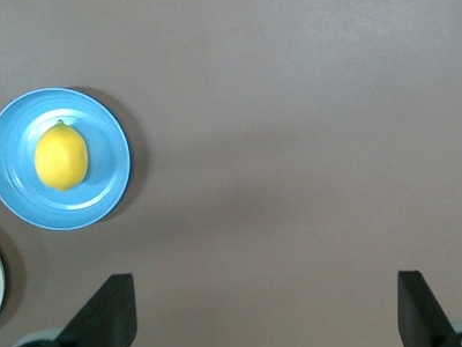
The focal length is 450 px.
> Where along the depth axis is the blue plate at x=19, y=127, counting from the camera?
The depth is 624 mm.
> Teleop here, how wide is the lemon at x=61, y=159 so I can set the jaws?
It measures about 74 mm.
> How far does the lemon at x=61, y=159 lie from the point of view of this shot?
Around 578 mm.
